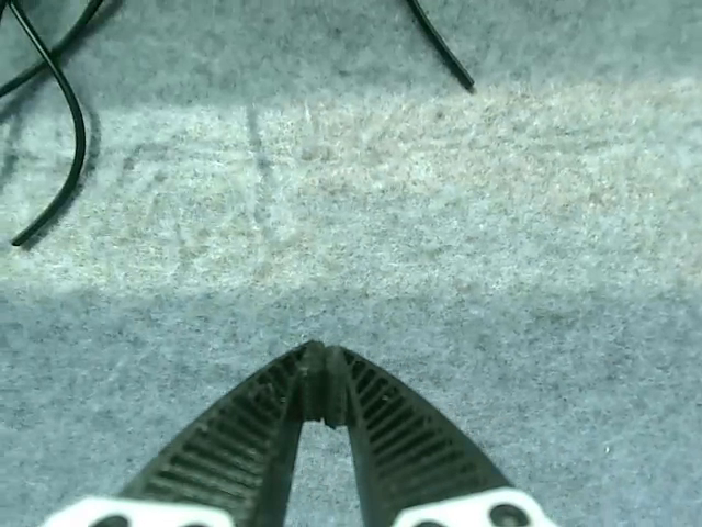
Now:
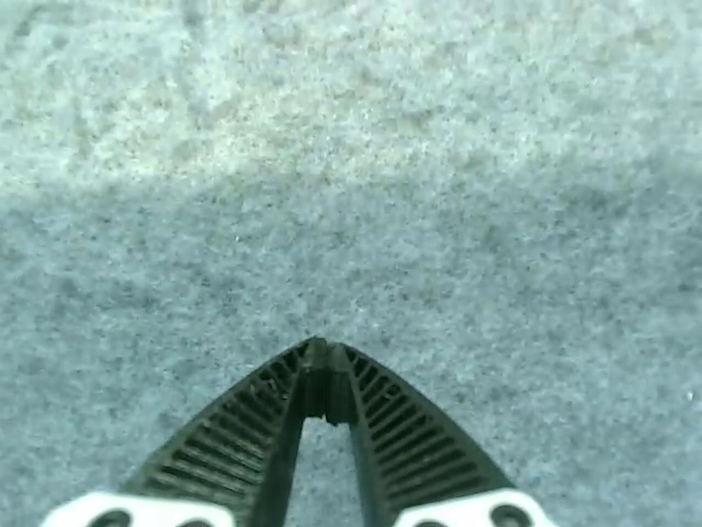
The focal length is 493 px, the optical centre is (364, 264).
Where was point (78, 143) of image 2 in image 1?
[180, 258]
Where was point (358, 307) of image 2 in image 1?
hidden
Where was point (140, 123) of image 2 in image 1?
[228, 247]
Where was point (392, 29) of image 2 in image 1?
[415, 184]
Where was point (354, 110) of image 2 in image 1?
[386, 244]
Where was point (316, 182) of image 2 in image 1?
[358, 296]
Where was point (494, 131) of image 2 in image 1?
[486, 264]
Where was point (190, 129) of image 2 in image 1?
[266, 253]
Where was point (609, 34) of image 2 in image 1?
[571, 195]
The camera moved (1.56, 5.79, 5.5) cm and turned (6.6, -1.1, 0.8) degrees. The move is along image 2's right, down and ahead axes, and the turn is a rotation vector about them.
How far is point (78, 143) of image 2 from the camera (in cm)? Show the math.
Same point in image 1: (180, 258)
Lens distortion: small
Without the rotation = (180, 258) rotated by (-6.6, 1.1, -0.8) degrees = (190, 317)
Disparity in y = 317 - 143 = 174 px
Pixels from centre = 317 - 264 = 53 px
Depth = (focal length · move down - pixels from centre · move ahead) / disparity = (493 · 5.79 - 53 · 5.5) / 174 = (2854.47 - 291.5) / 174 = 2562.97 / 174 = 14.7 cm
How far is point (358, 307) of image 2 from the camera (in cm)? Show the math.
Same point in image 1: hidden, so can't triangulate
Depth by eye ≈ 13.5 cm
